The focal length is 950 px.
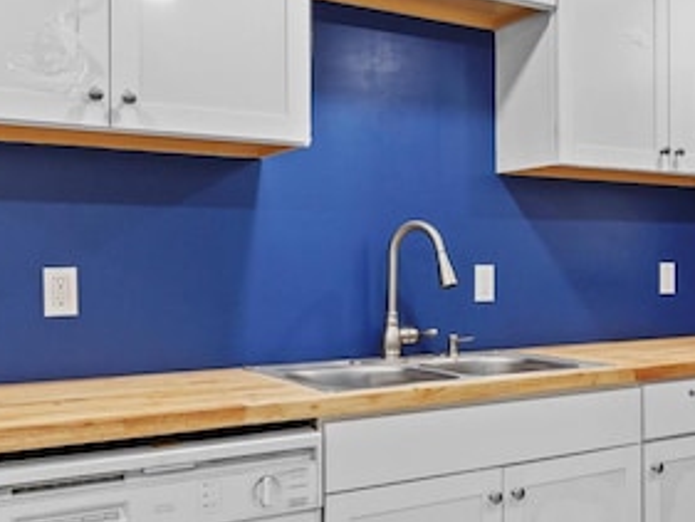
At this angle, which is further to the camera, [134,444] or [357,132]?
[357,132]

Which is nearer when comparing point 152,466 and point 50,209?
point 152,466

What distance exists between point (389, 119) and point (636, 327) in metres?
1.25

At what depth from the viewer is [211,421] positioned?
197 cm

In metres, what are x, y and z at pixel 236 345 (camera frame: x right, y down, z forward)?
(-0.29, 0.23, 2.69)

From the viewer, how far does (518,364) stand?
2.80 m

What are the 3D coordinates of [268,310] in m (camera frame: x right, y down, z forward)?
(-0.21, 0.14, 2.74)

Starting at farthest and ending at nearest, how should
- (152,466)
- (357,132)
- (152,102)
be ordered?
(357,132)
(152,102)
(152,466)

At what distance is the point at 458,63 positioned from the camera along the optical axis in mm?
3026

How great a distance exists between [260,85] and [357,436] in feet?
2.89

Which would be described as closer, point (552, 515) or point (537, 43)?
point (552, 515)

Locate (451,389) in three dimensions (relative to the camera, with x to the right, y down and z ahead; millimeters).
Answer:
(244, 301, 2206)

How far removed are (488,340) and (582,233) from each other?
1.79 ft

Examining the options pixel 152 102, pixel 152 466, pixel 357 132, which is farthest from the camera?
pixel 357 132

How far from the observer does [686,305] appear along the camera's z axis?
3505mm

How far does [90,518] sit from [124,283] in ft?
2.64

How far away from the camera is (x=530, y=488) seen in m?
2.33

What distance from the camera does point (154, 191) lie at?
260cm

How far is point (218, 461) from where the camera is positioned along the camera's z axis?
1983mm

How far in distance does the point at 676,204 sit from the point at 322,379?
1715 mm

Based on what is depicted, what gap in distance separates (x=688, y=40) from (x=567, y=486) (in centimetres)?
159

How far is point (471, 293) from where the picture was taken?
305 centimetres

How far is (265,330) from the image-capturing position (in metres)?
2.73
